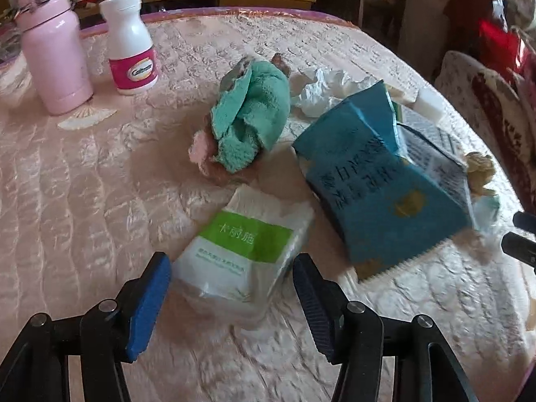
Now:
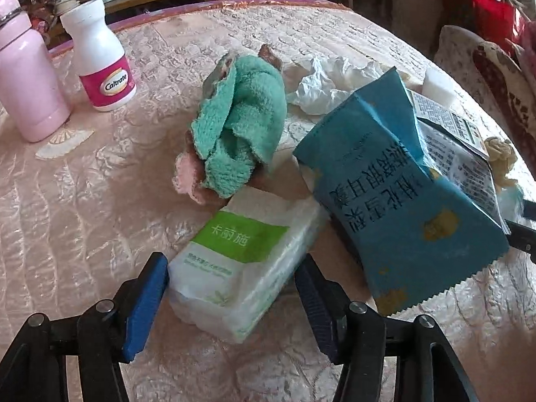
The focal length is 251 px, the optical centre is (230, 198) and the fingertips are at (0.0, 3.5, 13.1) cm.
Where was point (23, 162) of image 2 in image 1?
[44, 131]
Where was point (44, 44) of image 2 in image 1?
[78, 25]
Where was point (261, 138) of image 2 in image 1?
[266, 129]
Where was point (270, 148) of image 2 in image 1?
[272, 138]
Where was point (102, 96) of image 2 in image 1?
[127, 81]
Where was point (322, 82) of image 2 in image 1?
[322, 90]
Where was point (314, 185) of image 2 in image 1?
[307, 171]
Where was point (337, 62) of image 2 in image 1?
[338, 75]
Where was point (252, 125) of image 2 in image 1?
[260, 117]
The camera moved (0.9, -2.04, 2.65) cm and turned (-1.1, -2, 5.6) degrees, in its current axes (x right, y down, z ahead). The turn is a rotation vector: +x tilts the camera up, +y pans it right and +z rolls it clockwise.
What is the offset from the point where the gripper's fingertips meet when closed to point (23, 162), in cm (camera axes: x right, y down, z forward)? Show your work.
Match in image 1: (44, 131)
Lens distortion: too large to triangulate
Estimated depth ≈ 18.3 cm
Right of the camera ≈ -20.5 cm
Down from the camera ≈ -3.6 cm
From the fingertips = (right, down, depth) − fingertips = (-20.5, -3.6, 18.3) − (0.0, 3.5, 13.1) = (-20.5, -7.1, 5.2) cm
If I closed now, would that point be between the fingertips? no
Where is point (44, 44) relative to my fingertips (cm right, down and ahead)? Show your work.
Match in image 1: (78, 25)
Lens distortion: too large to triangulate
Estimated depth ≈ 14.9 cm
Right of the camera ≈ -17.3 cm
Down from the camera ≈ -14.3 cm
From the fingertips = (right, down, depth) − fingertips = (-17.3, -14.3, 14.9) − (0.0, 3.5, 13.1) = (-17.3, -17.8, 1.8) cm
If I closed now, would that point be between the fingertips? no
